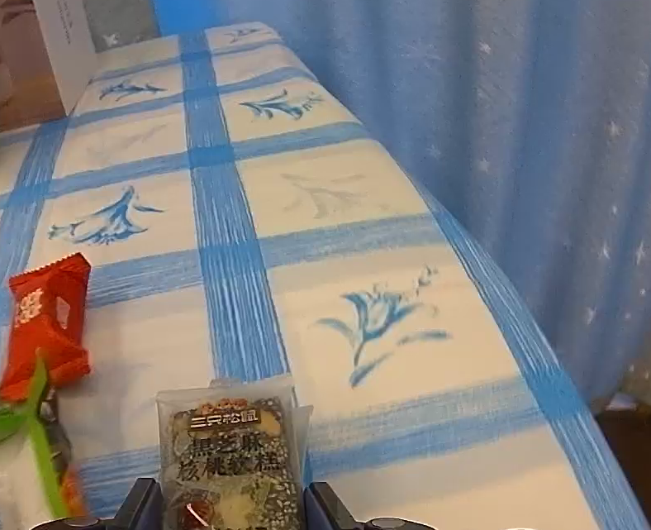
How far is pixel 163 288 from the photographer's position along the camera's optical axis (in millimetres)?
280

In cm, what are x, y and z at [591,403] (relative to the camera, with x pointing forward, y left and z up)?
(106.7, -50.6, -24.1)

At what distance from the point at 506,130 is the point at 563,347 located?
1.420 ft

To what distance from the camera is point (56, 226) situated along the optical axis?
0.330m

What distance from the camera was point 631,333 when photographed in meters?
0.955

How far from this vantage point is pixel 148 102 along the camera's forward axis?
46.8 cm

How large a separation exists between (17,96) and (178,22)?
26.3 cm

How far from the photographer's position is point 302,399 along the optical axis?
0.228 m

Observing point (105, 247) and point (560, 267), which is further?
point (560, 267)

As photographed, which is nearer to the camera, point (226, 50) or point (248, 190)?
point (248, 190)

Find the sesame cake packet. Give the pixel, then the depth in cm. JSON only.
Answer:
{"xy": [230, 471], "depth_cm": 14.0}

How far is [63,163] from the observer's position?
39.4 cm

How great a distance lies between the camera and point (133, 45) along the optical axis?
0.616m

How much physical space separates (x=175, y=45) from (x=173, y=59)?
0.046 meters

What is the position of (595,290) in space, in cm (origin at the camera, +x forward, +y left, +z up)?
(87.4, -40.9, -2.7)

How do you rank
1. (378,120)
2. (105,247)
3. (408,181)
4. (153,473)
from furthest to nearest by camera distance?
1. (378,120)
2. (408,181)
3. (105,247)
4. (153,473)

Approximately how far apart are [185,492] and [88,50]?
0.517m

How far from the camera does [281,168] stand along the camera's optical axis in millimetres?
359
